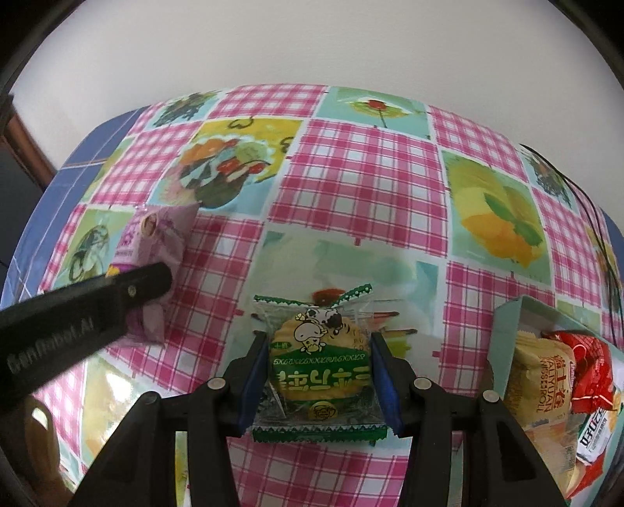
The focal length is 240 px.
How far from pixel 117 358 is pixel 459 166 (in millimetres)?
316

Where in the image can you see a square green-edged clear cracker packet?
(318, 367)

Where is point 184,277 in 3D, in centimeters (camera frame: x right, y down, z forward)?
(-8.8, 0.2, 14.3)

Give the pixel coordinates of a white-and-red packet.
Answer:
(597, 437)

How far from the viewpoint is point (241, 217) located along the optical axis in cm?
15.7

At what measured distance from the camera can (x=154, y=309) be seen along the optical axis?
10.9 cm

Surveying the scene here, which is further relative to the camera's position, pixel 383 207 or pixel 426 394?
pixel 383 207

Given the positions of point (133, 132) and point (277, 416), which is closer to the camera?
point (277, 416)

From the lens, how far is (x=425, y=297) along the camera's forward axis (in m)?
0.133

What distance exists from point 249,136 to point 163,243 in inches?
5.10

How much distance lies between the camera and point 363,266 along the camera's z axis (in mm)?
141

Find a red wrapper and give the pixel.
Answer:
[585, 359]

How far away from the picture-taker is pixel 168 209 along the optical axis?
0.127m

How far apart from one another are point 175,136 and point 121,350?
0.227 meters

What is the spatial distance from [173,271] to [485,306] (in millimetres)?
200

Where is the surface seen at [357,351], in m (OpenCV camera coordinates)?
(0.019, 0.035, 0.102)

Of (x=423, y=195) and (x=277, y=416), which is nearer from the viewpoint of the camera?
(x=277, y=416)

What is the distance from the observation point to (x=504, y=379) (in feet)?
0.284

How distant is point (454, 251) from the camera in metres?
0.142

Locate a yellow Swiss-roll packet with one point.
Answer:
(540, 386)

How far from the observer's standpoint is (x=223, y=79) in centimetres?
23.7
